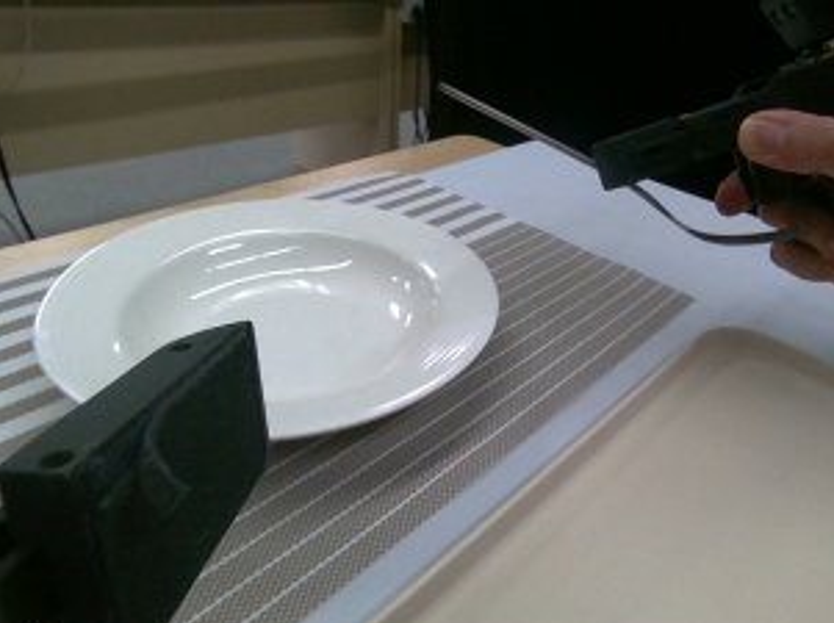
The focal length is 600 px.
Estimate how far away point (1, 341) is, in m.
0.298
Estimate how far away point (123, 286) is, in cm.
29.8
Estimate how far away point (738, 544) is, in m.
0.241
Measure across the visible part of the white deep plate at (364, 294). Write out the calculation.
Physical span ≈ 20.5 cm
Edges: (49, 290), (487, 342)
Apparent span = √((487 - 49)² + (342 - 290)²) = 441 px
